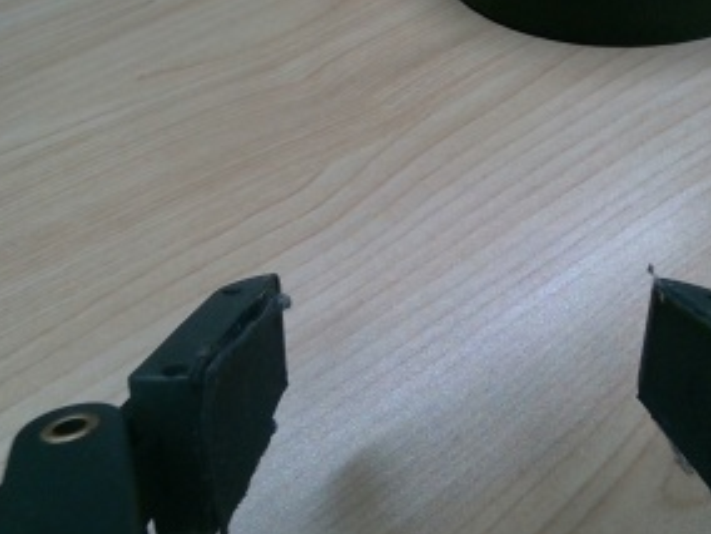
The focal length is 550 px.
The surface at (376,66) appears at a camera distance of 0.20m.
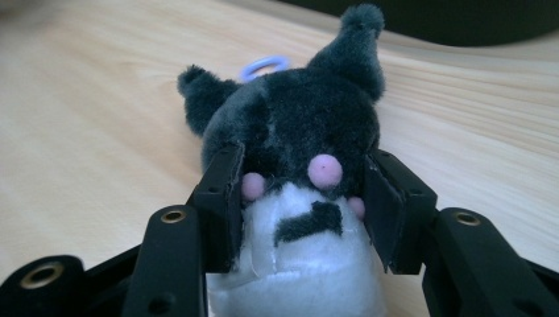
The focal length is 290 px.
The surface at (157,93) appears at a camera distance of 0.18m.
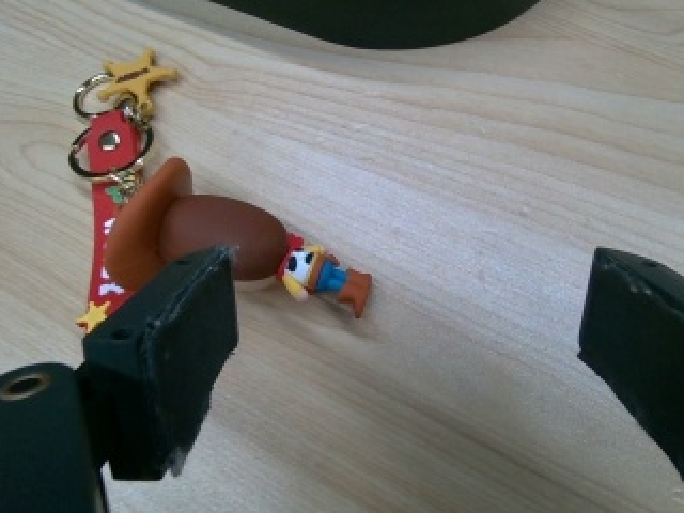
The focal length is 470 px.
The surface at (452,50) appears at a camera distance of 0.17m.
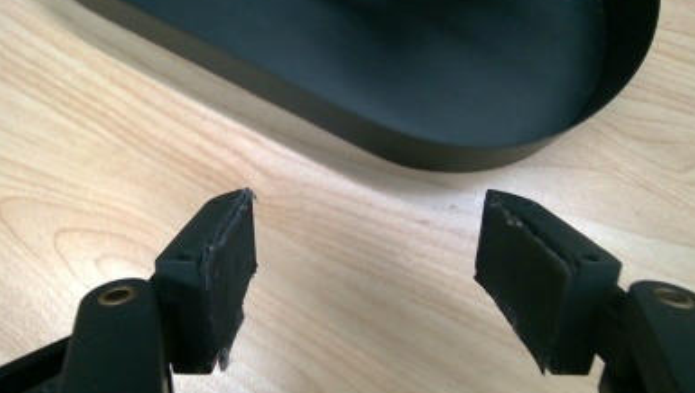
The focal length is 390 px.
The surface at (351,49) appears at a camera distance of 0.18m.
